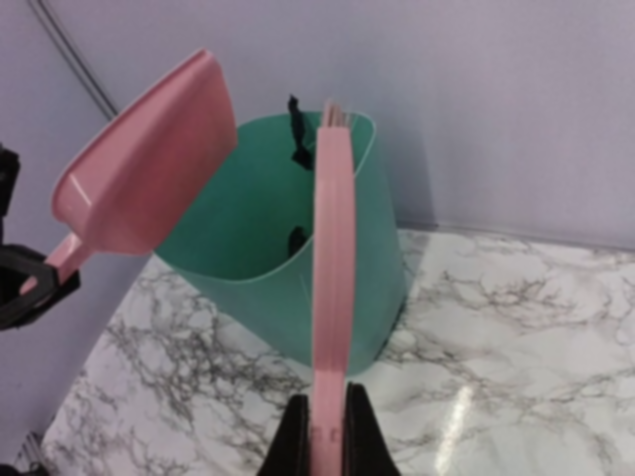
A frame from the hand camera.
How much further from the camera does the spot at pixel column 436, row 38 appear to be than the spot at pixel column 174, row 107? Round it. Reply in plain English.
Around 15cm, I think.
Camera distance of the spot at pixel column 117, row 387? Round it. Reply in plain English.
53cm.
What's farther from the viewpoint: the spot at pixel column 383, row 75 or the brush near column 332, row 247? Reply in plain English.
The more distant is the spot at pixel column 383, row 75.
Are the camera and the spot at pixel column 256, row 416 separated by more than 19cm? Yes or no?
Yes.
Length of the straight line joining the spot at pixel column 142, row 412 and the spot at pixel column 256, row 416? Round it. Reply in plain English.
I'd say 23cm.
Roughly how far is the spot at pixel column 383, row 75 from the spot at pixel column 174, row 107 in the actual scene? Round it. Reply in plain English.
roughly 29cm
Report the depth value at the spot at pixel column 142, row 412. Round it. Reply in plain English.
That's 48cm.
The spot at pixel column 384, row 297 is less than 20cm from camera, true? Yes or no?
No.
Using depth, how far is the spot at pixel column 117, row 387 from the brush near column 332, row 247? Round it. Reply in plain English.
~65cm
